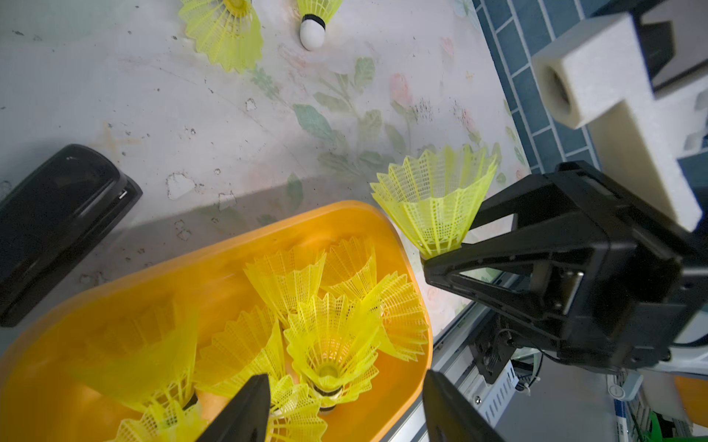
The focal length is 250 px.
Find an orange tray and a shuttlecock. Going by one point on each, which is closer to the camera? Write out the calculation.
Orange tray: at (87, 416), depth ≈ 14.5 cm
Shuttlecock: at (222, 22), depth ≈ 22.6 cm
Comparison: 14.5 < 22.6
Closer: orange tray
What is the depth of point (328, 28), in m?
0.300
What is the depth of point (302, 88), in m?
0.270
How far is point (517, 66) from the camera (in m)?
0.515
